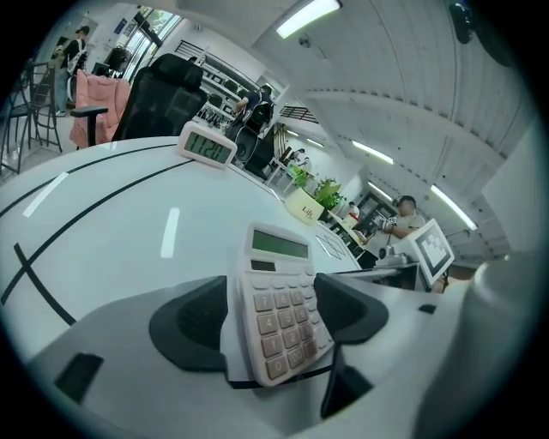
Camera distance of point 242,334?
~8.5 centimeters
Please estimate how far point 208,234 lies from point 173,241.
~4.2 centimeters
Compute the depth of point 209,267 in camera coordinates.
~11.7 centimeters
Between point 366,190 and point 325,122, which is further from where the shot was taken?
point 366,190
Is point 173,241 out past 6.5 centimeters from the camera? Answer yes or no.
yes
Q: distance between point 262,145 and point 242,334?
~269.2 centimeters
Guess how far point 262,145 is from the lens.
~232.1 centimeters
